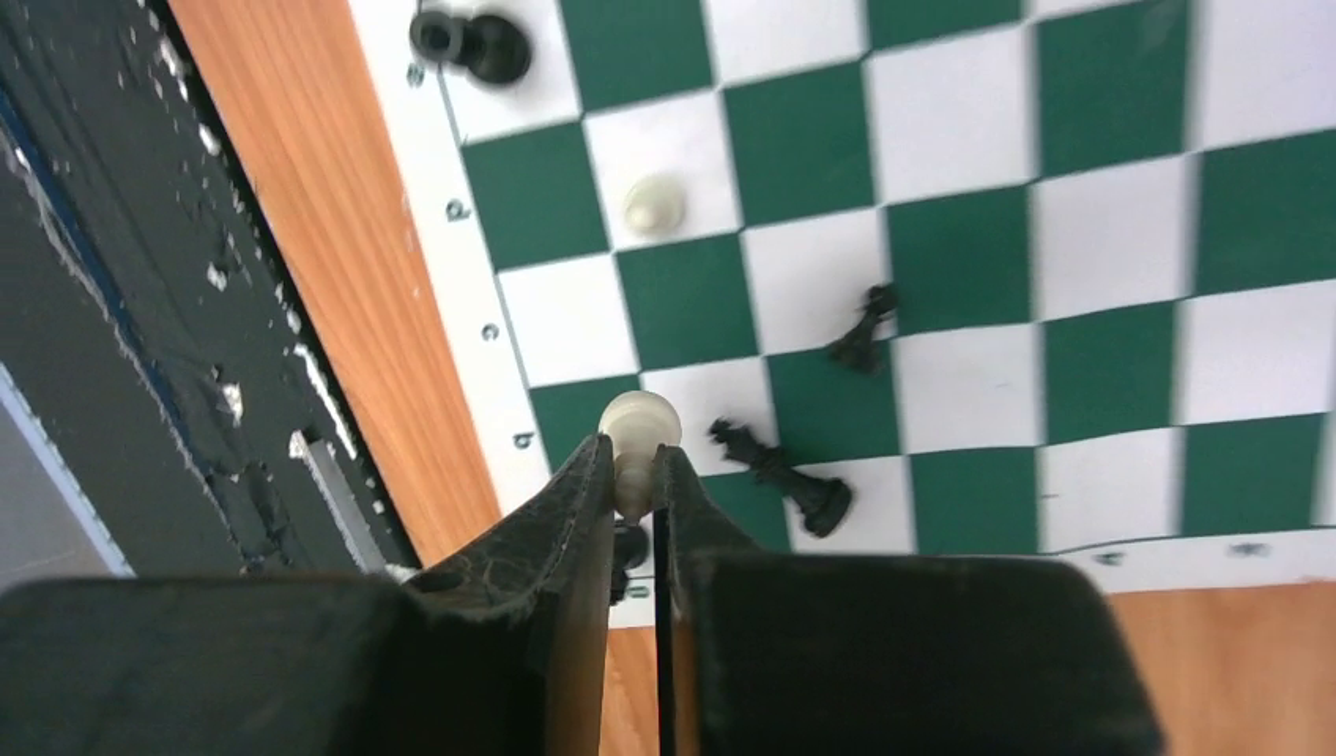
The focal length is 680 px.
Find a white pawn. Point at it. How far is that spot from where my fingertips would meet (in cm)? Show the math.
Where the fingertips would meet: at (634, 456), depth ≈ 14.9 cm
White pawn: at (654, 205), depth ≈ 18.6 cm
Ahead = object depth − fingertip depth = 18.6 − 14.9 = 3.7 cm
Right of the fingertips ≈ 0.4 cm
Down from the fingertips ≈ -6.4 cm
Straight-line distance = √(ahead² + right² + down²) = √(3.7² + 0.4² + (-6.4)²) = 7.4 cm
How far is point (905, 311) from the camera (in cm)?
18.7
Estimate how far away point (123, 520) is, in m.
0.26
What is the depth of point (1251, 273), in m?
0.17
